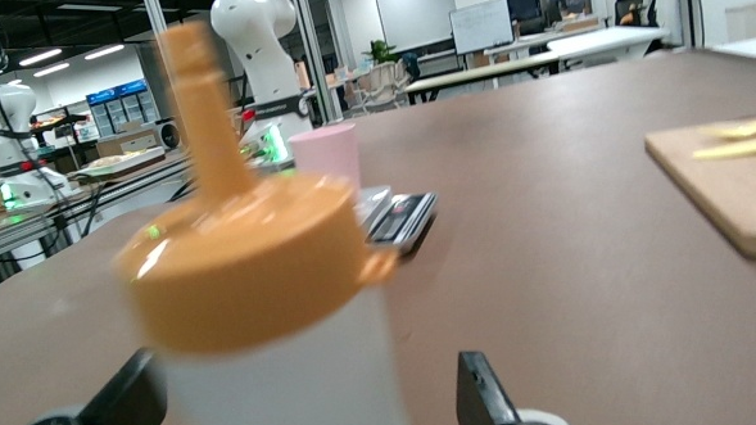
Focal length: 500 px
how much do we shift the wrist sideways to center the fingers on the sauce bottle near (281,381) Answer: Around 0.3 inches left.
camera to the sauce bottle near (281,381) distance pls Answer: Close to 5.0 inches.
